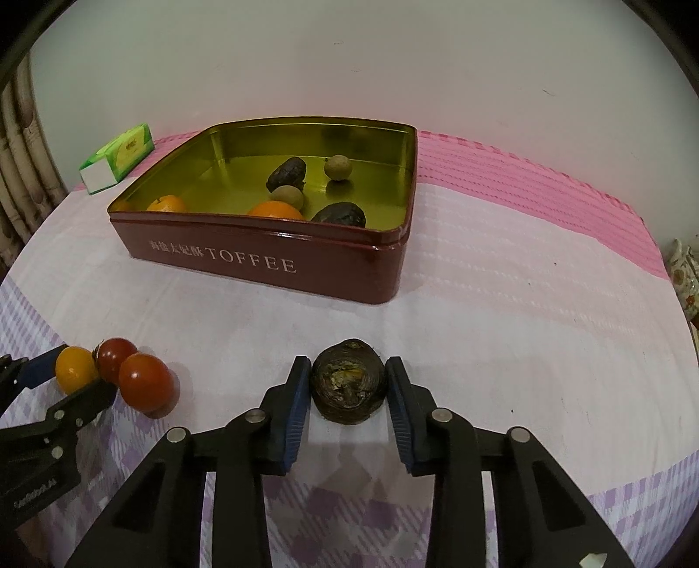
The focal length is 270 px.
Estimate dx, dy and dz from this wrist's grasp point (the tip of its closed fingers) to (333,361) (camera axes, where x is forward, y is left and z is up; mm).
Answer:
(-23, 7, 10)

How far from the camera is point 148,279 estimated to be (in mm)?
162

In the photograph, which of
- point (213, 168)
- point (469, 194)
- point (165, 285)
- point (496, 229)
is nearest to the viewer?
point (165, 285)

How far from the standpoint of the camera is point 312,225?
0.376 ft

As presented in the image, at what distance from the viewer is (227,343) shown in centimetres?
13.4

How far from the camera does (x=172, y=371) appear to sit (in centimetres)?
12.2

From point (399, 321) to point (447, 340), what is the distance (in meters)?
0.03

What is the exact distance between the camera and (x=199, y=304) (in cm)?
14.9

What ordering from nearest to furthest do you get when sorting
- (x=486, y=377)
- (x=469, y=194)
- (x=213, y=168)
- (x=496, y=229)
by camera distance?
(x=486, y=377) < (x=496, y=229) < (x=469, y=194) < (x=213, y=168)

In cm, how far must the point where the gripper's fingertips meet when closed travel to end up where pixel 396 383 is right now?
3.8

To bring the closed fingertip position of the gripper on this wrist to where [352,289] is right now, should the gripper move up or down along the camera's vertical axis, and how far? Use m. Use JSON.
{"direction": "up", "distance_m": 0.040}

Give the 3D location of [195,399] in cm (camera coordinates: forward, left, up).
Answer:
(11.4, 7.8, -5.3)

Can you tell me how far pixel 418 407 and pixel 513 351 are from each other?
3.47 inches

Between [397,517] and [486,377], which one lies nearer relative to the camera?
[397,517]

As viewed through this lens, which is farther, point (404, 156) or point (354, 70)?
point (354, 70)

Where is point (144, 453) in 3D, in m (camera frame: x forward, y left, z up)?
(0.091, 0.106, -0.083)

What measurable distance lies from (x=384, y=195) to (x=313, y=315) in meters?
0.13

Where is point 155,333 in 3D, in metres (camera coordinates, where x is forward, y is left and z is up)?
(0.136, 0.121, -0.024)

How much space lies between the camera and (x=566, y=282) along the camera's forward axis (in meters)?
0.16

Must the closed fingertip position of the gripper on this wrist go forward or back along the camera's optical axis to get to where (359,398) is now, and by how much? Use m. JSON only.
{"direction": "back", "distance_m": 0.030}

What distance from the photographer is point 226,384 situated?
4.74 inches

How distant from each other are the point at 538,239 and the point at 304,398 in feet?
0.75

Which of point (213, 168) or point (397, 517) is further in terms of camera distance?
point (213, 168)

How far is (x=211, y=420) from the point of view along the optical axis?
108 mm

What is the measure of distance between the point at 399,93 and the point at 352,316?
327 mm

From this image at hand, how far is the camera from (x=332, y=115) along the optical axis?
33.4 cm

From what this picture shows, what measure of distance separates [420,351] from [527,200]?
228 millimetres
